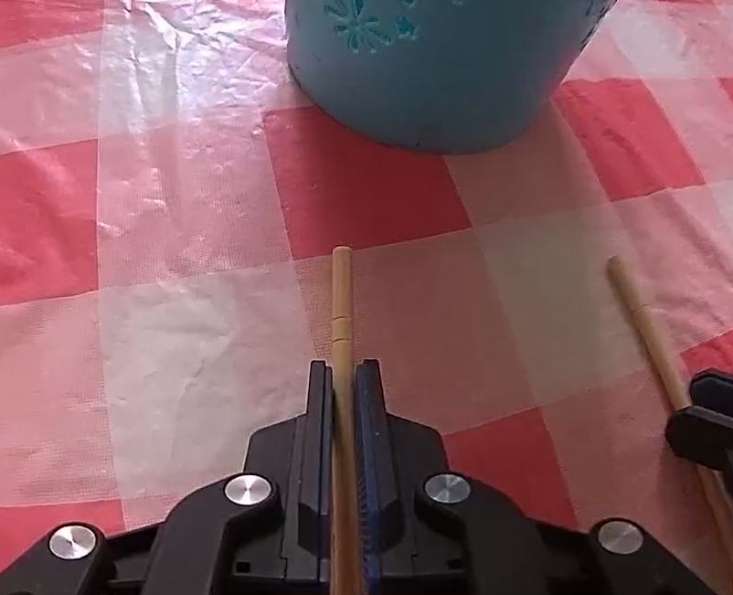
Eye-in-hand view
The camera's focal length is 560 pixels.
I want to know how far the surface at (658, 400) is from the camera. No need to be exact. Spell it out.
Fifteen centimetres
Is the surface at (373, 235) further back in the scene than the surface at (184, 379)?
Yes
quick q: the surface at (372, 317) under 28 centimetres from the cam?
Yes
